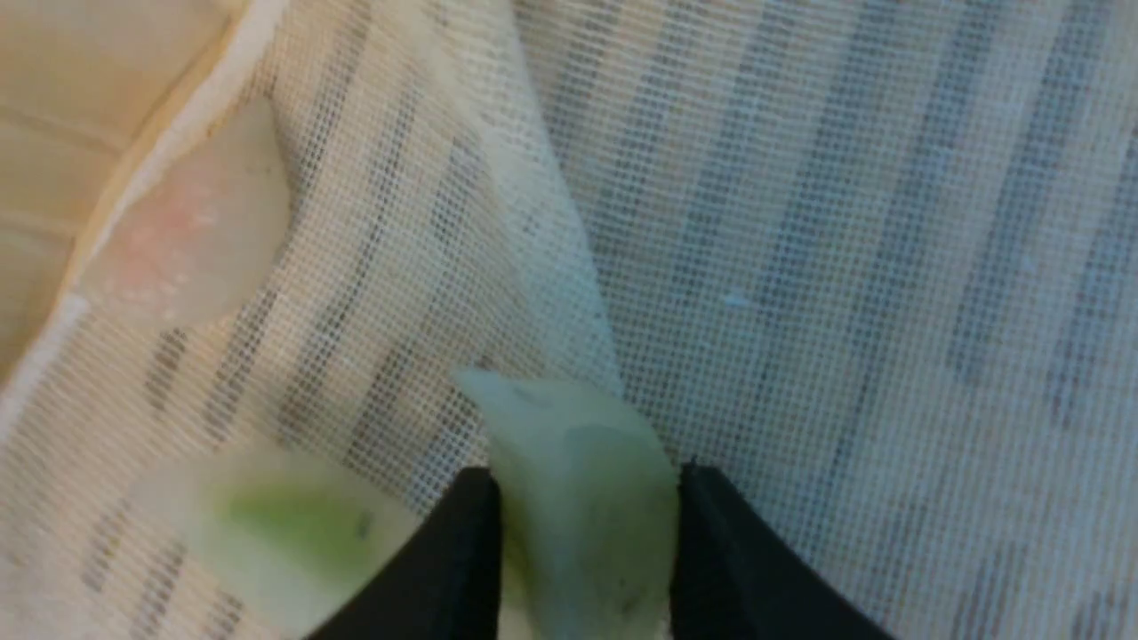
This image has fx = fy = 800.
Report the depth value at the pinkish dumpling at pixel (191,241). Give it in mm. Around 128 mm.
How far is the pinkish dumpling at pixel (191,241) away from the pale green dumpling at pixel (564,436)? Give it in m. My estimate is 0.068 m.
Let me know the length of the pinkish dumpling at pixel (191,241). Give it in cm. Roughly 3.7 cm at its longest.
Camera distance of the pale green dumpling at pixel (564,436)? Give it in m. Depth: 0.115 m.
